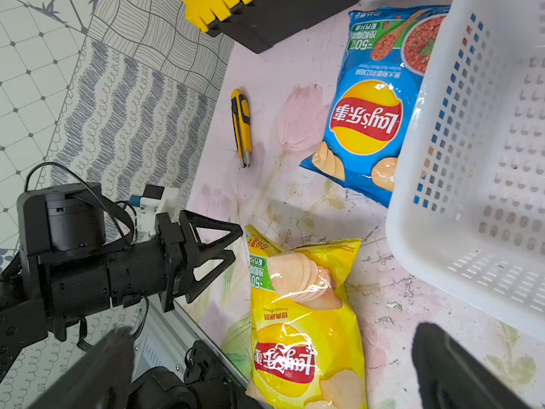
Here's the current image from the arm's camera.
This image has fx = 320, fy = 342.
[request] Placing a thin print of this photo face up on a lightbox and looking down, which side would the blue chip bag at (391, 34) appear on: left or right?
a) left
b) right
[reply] b
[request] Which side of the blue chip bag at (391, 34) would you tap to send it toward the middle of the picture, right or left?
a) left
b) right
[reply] b
